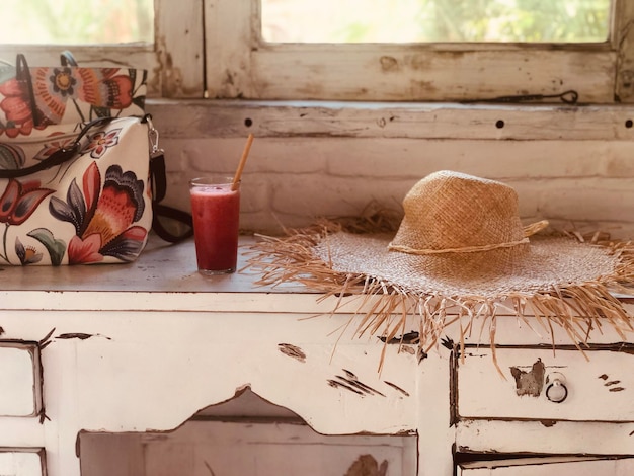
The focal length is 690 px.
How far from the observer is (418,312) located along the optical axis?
906 millimetres

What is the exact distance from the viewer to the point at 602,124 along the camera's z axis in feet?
4.14

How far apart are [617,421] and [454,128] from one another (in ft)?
1.92

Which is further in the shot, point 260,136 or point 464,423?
point 260,136

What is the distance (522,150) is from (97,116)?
755 millimetres

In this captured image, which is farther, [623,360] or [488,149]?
[488,149]

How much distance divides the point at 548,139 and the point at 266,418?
2.56 ft

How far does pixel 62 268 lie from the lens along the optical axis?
3.42 feet

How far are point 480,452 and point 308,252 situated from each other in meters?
0.38

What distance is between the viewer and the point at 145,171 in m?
1.09

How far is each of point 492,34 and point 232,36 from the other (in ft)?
1.67

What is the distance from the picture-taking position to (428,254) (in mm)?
1022

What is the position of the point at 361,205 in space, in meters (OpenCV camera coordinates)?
(0.08, -0.06, 1.32)

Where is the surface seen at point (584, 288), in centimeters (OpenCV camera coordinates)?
(35, 7, 91)

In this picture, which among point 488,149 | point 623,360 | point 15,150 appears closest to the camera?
point 623,360

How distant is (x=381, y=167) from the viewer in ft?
4.28

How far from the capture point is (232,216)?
1.01 metres

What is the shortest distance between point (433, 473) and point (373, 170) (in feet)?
1.87

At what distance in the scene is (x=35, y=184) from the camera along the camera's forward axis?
3.45ft

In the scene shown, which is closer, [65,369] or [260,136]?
[65,369]

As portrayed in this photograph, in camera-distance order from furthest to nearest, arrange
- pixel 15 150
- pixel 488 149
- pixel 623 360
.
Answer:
pixel 488 149 → pixel 15 150 → pixel 623 360

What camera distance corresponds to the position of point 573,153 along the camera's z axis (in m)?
1.28

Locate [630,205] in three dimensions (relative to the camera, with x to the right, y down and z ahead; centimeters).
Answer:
(58, -6, 128)
